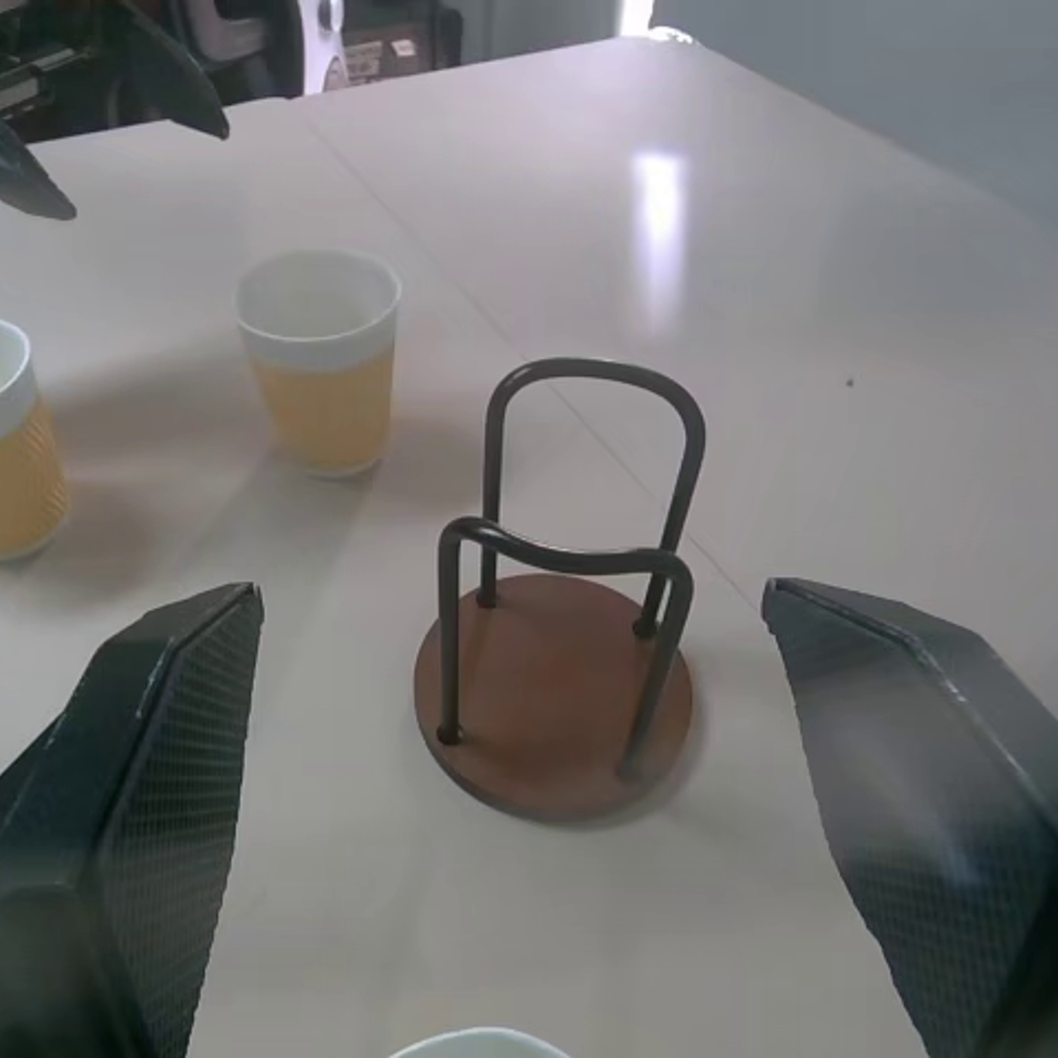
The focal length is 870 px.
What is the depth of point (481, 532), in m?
0.23
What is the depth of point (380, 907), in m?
0.28
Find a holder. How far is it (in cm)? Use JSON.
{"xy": [554, 655], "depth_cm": 33.6}
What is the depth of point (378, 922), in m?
0.28
